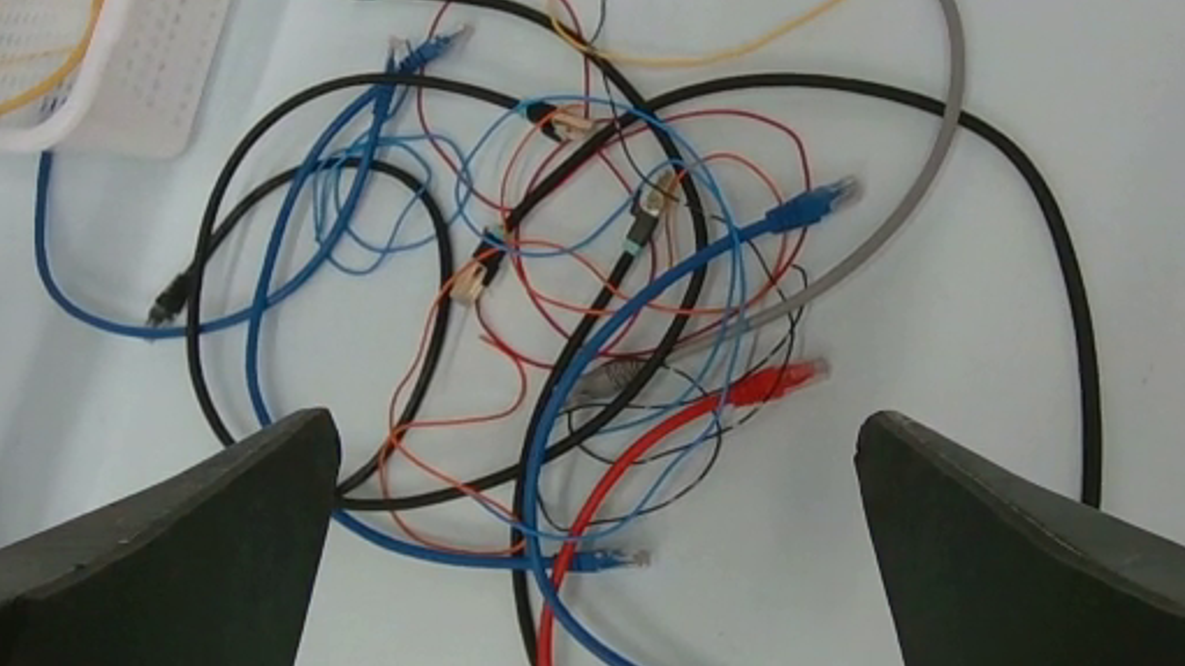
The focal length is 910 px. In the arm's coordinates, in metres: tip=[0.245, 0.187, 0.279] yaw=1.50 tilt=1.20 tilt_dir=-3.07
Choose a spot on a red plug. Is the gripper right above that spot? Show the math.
Red plug: pixel (768, 386)
Where the gripper would land: (823, 525)
Gap right in the image ≈ -0.017 m
Gap up in the image ≈ 0.059 m
Image right, in the arm's axes = (cos(yaw), sin(yaw)) = (cos(1.50), sin(1.50)) = (0.071, 0.997)
Image up, in the arm's axes = (-sin(yaw), cos(yaw)) = (-0.997, 0.071)
Move = gap right * image right + gap up * image up = -0.017 * (0.071, 0.997) + 0.059 * (-0.997, 0.071) = (-0.060, -0.013) m
Goal = tip + move = (0.245, 0.187) + (-0.060, -0.013) = (0.185, 0.174) m
Length of the move = sqrt((-0.060)^2 + (-0.013)^2) = 0.061 m
Lined up (within 0.02 m)? 0.061 >= 0.02, so no
